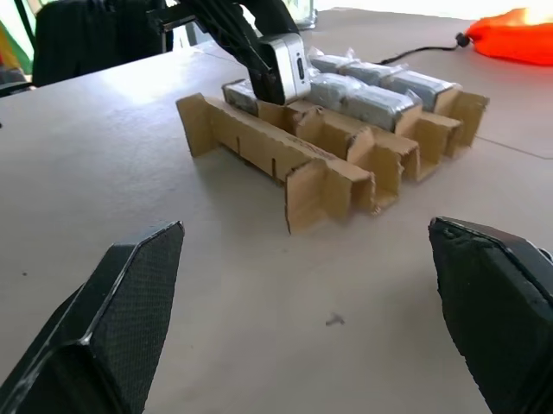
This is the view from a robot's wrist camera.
more distant: pixel (341, 115) or pixel (326, 185): pixel (341, 115)
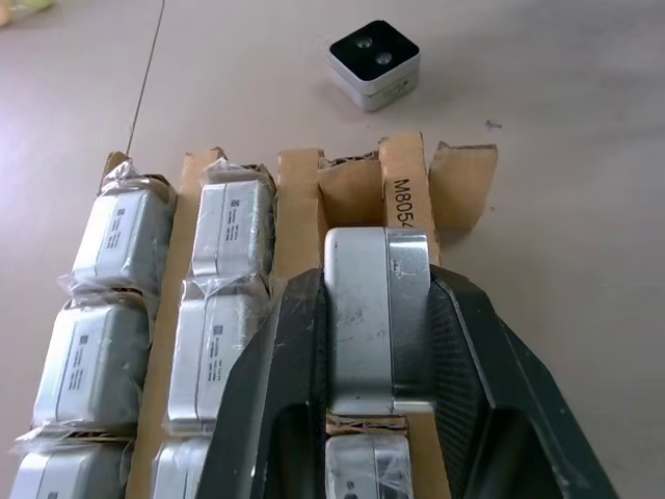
more distant: pixel (253, 192) or pixel (431, 406): pixel (253, 192)
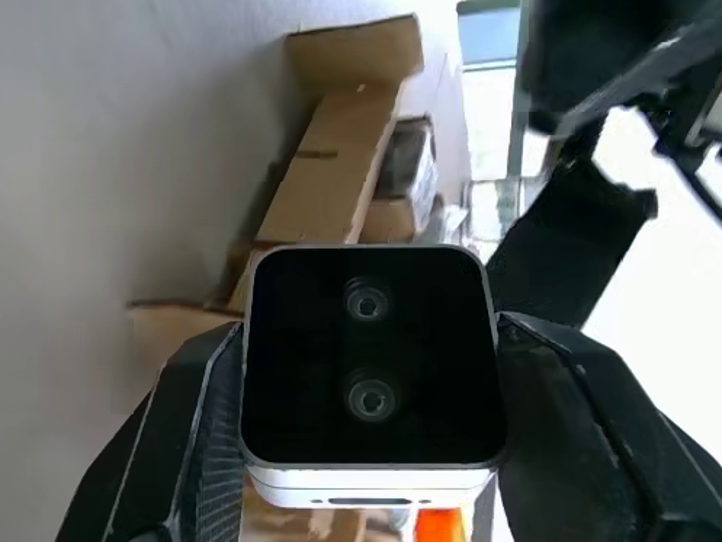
more distant: pixel (603, 173) or pixel (340, 38): pixel (340, 38)
